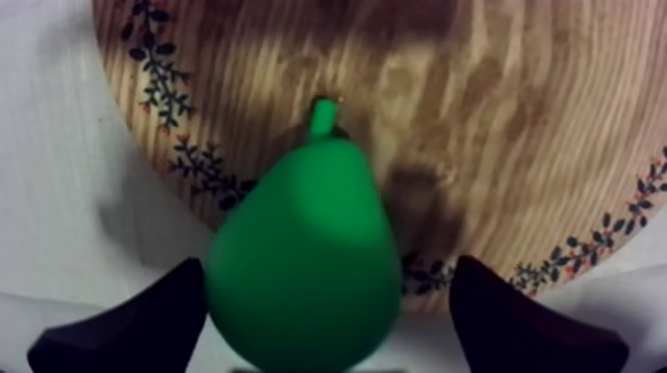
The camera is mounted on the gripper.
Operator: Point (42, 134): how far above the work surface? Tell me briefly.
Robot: Its height is 0.000 m.
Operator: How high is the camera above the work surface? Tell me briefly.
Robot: The camera is at 0.145 m.
